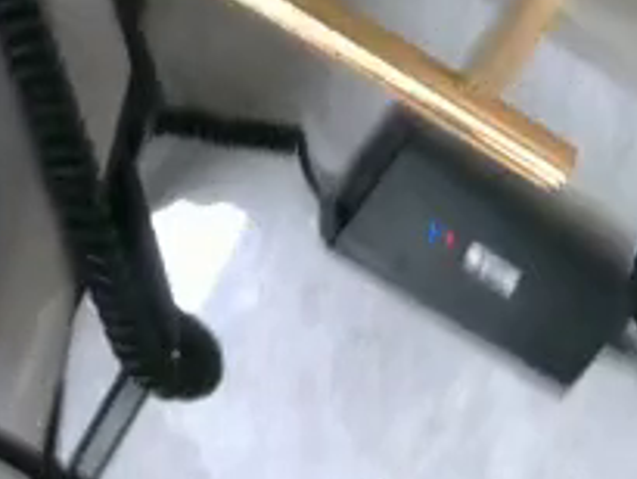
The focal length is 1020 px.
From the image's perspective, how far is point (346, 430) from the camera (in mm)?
822

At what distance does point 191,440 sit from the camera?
81.8 centimetres

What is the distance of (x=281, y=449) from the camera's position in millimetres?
831

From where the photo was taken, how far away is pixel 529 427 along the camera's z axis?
82.4cm

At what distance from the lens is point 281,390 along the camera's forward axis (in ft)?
2.634

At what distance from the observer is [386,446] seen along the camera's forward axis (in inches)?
32.50

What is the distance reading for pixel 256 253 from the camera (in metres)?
0.760
